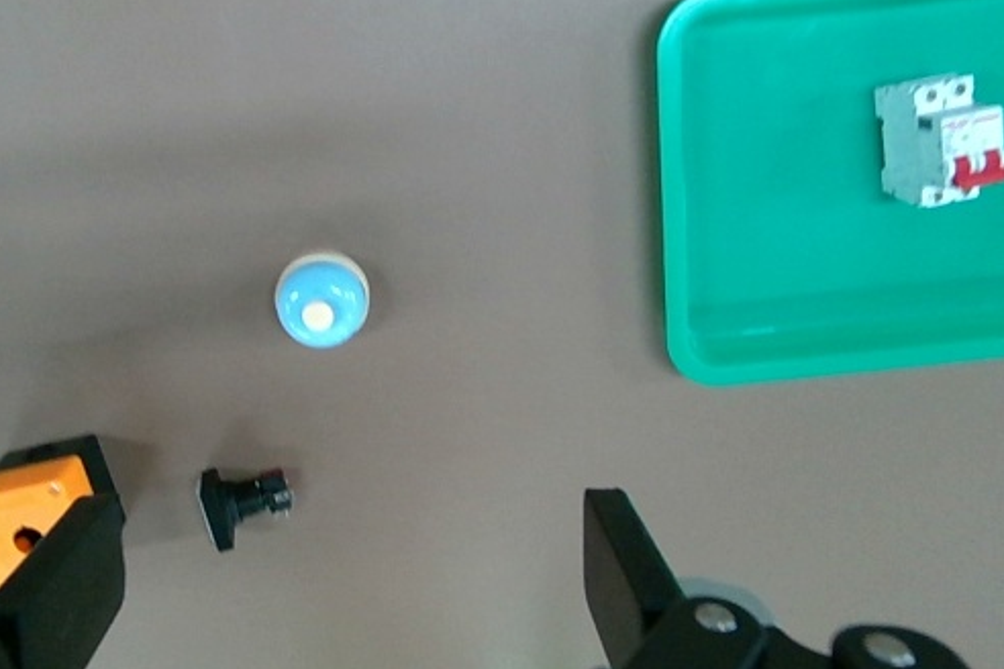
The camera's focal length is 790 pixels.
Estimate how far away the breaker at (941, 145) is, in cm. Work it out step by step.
True span ~ 8.0 cm
Edges: (933, 76), (949, 203)
Apparent span = sqrt((949 - 933)**2 + (203 - 76)**2) = 128 px
Depth = focal length * true span / apparent span = 790 * 8.0 / 128 = 49.4 cm
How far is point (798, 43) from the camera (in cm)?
51.1
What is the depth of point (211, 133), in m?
0.524
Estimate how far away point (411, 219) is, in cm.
53.9
